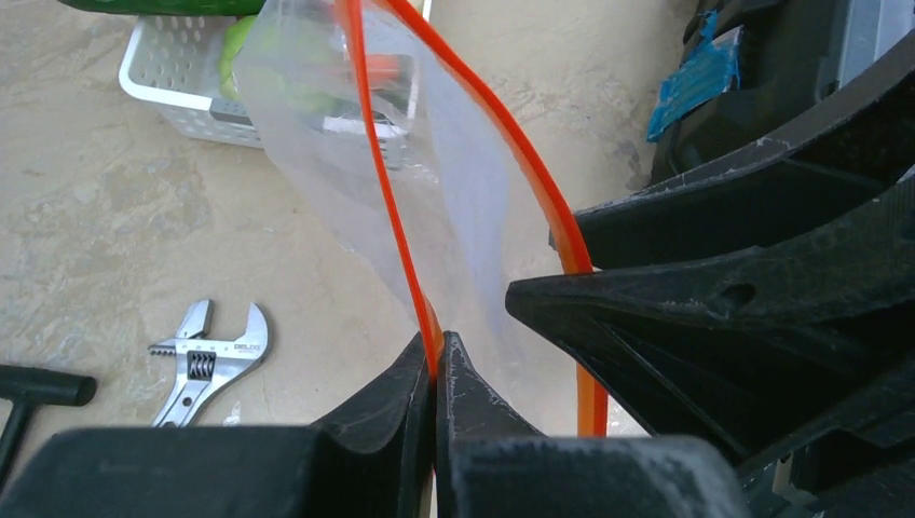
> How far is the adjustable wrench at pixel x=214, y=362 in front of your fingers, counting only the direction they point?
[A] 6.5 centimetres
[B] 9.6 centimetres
[B]
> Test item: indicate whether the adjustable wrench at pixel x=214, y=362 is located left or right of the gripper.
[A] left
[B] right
[A]
